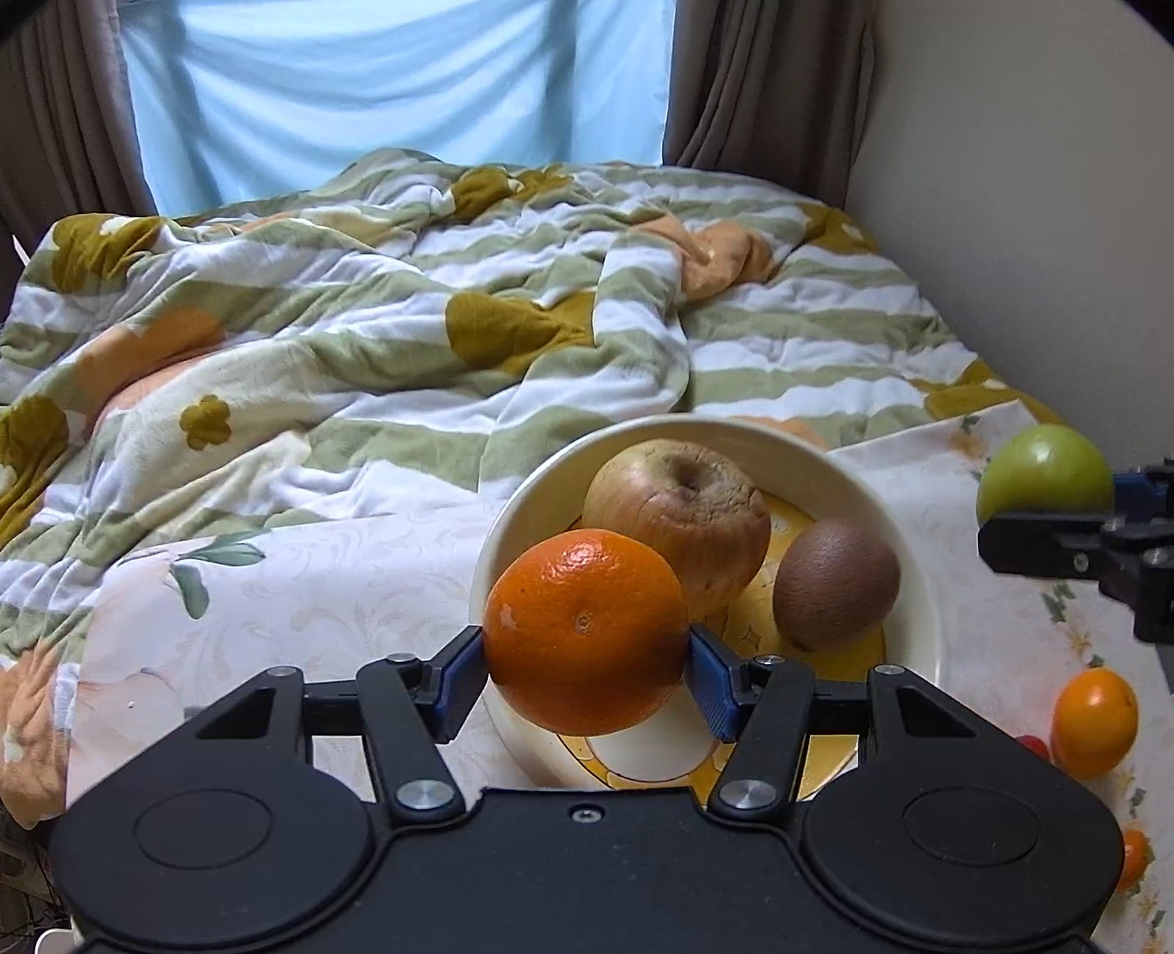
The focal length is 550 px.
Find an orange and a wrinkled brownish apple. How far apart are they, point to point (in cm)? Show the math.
Orange: at (585, 627), depth ~ 12.2 cm
Wrinkled brownish apple: at (679, 498), depth ~ 18.6 cm
Difference across the image ~ 4.4 cm
Depth difference = 18.6 - 12.2 = 6.4 cm
Total distance = sqrt(difference across the image**2 + depth difference**2) = sqrt(4.4**2 + 6.4**2) = 7.8 cm
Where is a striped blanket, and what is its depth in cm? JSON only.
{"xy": [393, 336], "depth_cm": 55.5}
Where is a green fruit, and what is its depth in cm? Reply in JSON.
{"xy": [1049, 468], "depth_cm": 11.5}
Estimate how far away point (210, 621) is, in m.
0.21
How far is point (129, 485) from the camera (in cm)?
44.0
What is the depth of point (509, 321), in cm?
56.7
